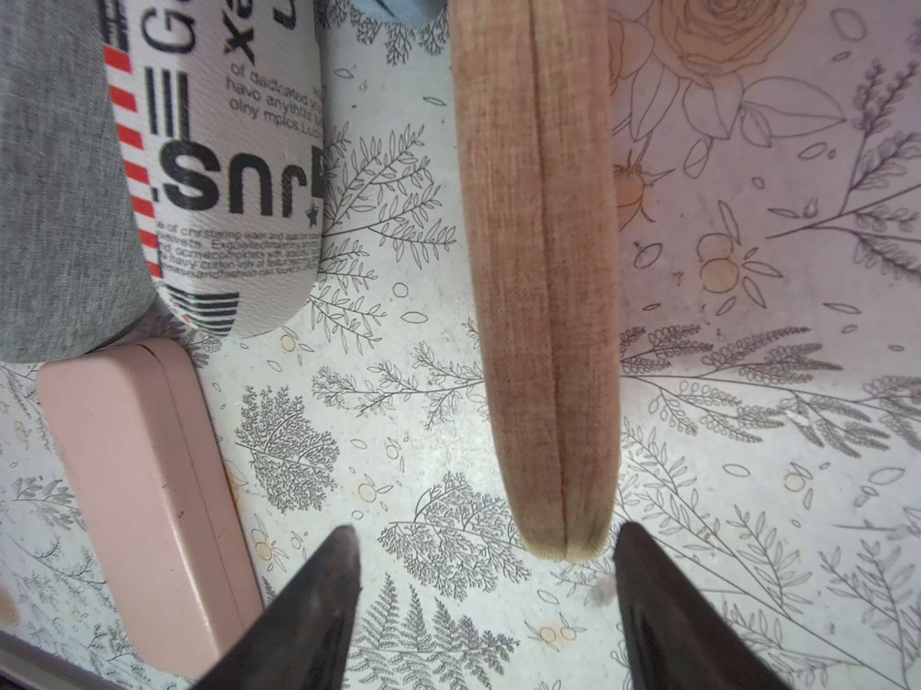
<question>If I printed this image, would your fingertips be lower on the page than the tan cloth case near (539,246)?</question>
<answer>Yes.</answer>
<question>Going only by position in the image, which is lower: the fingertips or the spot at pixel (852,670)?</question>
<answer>The spot at pixel (852,670).</answer>
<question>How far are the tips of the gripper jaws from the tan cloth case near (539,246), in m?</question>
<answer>Roughly 0.067 m.</answer>
